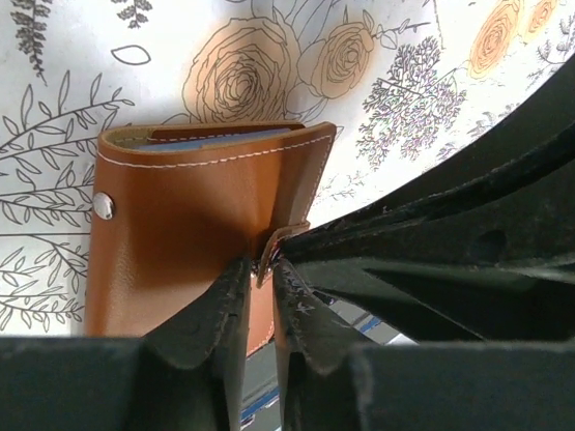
**from the fingertips, is the wallet located at (203, 189) under 65 millimeters away
Return JSON.**
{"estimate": true}

